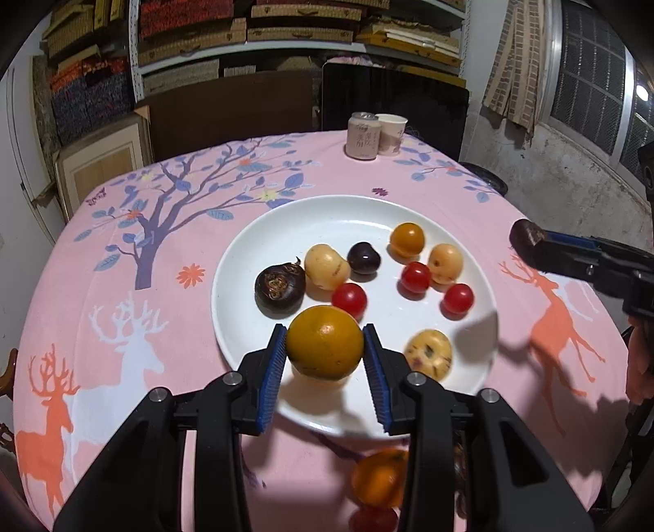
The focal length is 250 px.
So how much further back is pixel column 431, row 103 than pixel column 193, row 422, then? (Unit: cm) 109.8
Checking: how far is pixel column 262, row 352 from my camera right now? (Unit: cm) 9.5
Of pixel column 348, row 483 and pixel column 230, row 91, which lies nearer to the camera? pixel column 348, row 483
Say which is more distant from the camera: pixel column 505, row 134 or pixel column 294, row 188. pixel column 505, row 134
